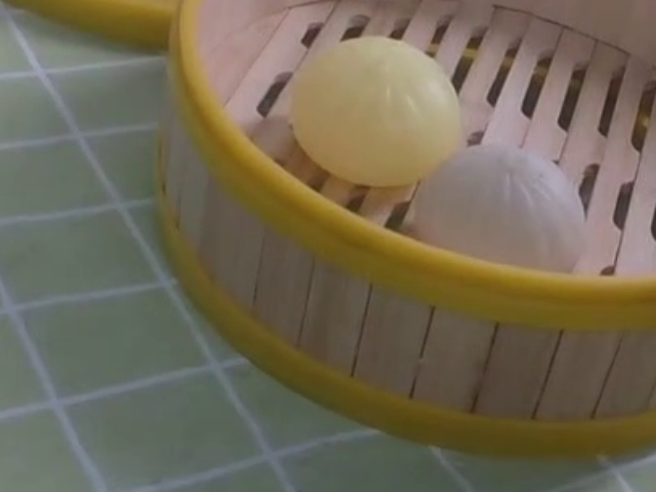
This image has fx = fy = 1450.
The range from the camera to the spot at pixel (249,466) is 16.0 inches.
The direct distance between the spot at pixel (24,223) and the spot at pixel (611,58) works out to 9.3 inches.
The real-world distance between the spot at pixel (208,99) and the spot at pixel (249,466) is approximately 4.2 inches.
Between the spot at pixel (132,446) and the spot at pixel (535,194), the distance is 5.3 inches.
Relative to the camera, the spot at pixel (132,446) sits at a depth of 16.0 inches.
